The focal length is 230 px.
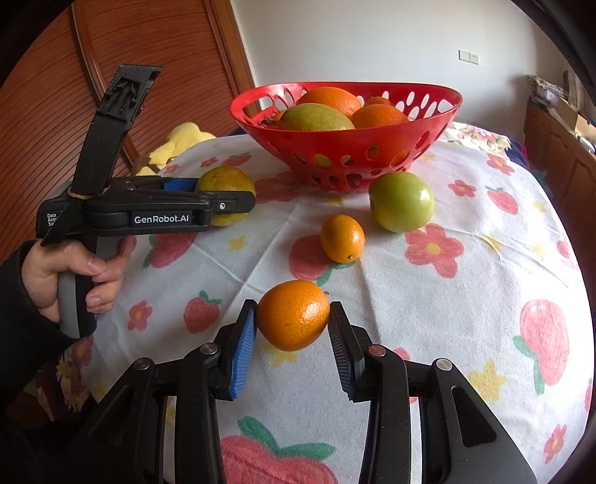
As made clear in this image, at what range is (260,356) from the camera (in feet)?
0.446

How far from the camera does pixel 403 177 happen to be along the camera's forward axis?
15.5cm

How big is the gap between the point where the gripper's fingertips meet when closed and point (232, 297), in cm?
6.3

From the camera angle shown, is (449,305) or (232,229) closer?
(449,305)

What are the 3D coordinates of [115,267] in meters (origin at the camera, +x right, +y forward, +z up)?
(-0.138, 0.140, -0.016)

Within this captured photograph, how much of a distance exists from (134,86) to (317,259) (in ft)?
0.593

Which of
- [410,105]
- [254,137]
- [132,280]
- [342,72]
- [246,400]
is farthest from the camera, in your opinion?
[342,72]

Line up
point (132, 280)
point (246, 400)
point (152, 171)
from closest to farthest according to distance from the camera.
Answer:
point (246, 400) < point (132, 280) < point (152, 171)

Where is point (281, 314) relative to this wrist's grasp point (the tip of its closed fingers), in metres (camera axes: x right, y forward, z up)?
(-0.006, -0.026, 0.005)

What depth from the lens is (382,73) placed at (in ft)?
4.464

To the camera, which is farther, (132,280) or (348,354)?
(132,280)

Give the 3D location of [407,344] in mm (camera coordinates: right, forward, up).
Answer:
(72, 121, -61)

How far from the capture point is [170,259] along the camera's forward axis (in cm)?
21.3

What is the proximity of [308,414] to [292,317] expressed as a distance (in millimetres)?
66

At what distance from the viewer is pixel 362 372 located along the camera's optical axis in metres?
0.070

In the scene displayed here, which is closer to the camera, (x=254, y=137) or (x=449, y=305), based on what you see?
(x=449, y=305)

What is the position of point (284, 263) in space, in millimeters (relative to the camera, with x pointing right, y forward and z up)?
(-6, 183, -14)

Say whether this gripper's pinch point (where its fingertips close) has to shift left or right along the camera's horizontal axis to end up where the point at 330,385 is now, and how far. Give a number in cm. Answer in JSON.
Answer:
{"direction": "right", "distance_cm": 2.1}

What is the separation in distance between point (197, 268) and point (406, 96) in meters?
0.327

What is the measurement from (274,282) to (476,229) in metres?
0.191

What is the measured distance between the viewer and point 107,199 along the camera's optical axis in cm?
9.9

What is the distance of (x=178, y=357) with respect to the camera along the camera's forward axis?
0.142m

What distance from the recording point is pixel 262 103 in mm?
1955

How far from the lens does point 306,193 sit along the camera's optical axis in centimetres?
23.9

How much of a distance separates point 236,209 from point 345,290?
0.349 feet

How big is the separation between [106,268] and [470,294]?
0.275 metres

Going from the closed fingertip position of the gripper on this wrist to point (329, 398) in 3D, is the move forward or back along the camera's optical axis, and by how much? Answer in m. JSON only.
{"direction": "back", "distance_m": 0.019}
